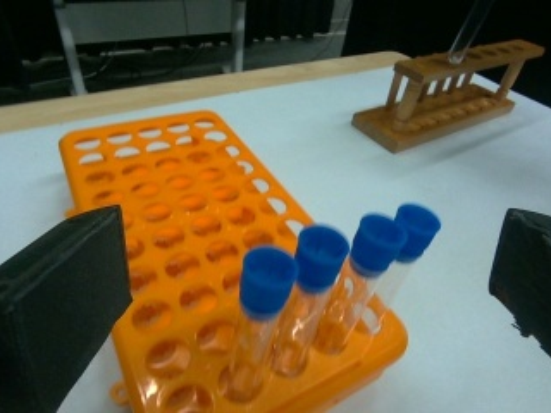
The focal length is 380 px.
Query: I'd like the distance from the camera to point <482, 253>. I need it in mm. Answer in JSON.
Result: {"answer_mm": 295}
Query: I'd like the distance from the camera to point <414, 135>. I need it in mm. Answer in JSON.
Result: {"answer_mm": 401}
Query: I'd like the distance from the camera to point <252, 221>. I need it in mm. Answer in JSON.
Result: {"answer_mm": 229}
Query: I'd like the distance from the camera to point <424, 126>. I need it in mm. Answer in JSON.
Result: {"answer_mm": 417}
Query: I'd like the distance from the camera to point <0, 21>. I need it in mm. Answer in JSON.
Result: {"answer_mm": 1275}
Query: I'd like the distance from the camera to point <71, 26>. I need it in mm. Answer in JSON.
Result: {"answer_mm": 1468}
